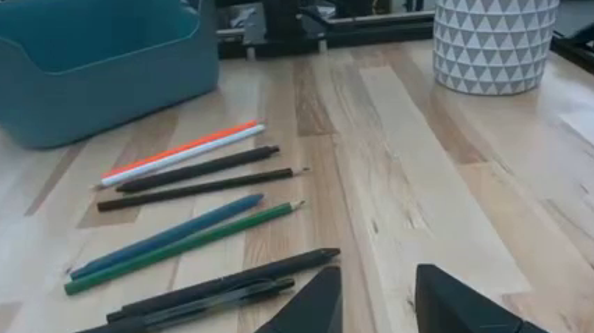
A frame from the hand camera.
Hauling the teal-blue pen at 248,201 over to the black pen at 128,328, which side of the teal-blue pen at 248,201 is the trailing side, left or right?
right

In the camera's view, should the gripper head left or right to get from the teal-blue pen at 248,201 to the black pen at 128,328?
left

